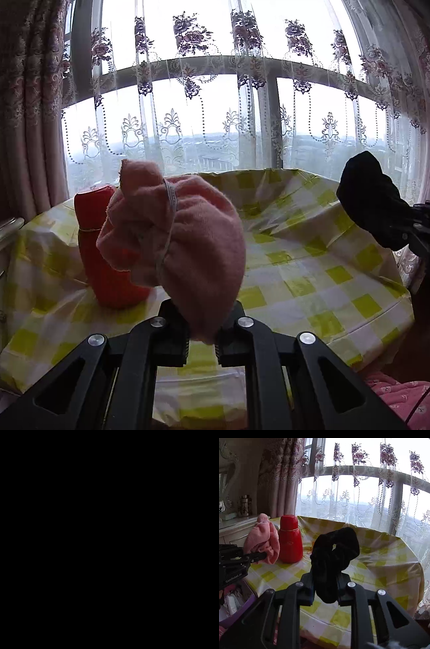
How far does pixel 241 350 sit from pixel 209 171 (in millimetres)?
686

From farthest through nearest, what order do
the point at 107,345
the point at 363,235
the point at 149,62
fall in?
the point at 149,62
the point at 363,235
the point at 107,345

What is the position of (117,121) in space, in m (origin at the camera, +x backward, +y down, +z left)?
(-0.578, -0.323, 0.321)

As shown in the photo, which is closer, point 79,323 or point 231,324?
point 231,324

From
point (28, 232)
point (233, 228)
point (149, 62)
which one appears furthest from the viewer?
point (149, 62)

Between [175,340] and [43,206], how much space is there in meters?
0.577

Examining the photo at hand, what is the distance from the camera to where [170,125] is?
0.647 metres

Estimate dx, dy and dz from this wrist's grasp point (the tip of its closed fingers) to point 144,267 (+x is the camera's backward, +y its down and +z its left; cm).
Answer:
(4.2, -1.9, 2.1)

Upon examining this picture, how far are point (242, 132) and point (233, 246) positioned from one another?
26.21 inches

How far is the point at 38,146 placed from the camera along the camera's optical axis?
365mm

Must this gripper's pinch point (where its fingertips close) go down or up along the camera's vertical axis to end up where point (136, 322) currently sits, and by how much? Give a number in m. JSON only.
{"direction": "down", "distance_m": 0.149}

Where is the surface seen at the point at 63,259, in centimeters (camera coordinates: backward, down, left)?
(-36.6, 9.8, 34.9)

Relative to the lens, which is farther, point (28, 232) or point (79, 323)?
point (28, 232)

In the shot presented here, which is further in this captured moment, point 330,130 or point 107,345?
point 330,130

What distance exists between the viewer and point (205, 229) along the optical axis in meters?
0.081

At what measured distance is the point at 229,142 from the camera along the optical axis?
2.262 ft

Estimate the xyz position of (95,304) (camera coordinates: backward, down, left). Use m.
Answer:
(-0.343, 0.186, 0.249)

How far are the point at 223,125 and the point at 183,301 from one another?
684mm

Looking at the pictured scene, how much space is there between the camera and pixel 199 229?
80mm

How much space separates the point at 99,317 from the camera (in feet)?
1.017

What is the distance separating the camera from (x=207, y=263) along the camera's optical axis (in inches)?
3.01

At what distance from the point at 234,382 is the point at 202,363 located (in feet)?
0.186

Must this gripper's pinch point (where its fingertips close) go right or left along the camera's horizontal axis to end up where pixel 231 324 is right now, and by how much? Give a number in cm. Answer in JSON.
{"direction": "right", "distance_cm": 1.9}

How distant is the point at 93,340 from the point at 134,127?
685 millimetres

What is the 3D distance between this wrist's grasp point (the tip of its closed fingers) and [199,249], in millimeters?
58

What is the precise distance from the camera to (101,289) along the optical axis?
0.321 metres

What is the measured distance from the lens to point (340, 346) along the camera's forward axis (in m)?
0.227
